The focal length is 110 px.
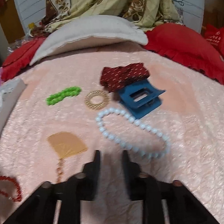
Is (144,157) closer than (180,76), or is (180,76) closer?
(144,157)

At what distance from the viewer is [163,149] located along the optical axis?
14.0 cm

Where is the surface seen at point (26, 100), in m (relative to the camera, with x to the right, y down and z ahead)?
(-0.220, -0.037, 0.232)

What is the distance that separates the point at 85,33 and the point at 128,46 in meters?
0.146

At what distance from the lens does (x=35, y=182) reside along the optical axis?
0.389ft

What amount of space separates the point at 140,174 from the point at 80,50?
0.417 m

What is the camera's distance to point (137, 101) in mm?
163

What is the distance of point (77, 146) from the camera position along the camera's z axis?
0.153m

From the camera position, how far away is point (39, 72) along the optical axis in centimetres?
30.7

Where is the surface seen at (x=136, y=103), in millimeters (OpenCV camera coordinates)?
(36, -12, 161)

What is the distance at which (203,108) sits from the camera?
0.177 meters

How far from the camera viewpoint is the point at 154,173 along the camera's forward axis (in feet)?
0.401

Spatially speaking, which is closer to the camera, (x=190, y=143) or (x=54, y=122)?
(x=190, y=143)

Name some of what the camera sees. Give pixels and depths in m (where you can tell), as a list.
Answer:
- gold ring (96,100)
- maroon scrunchie (124,76): 0.162 m
- fan-shaped amber pendant (67,144): 0.156 m
- white pearl necklace (126,134)
- white pillow (89,35): 0.274 m
- green bracelet (63,95)

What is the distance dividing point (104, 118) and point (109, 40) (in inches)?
9.87

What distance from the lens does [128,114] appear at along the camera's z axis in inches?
7.00

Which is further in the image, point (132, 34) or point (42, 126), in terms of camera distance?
point (132, 34)

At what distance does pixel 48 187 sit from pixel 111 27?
37.0cm
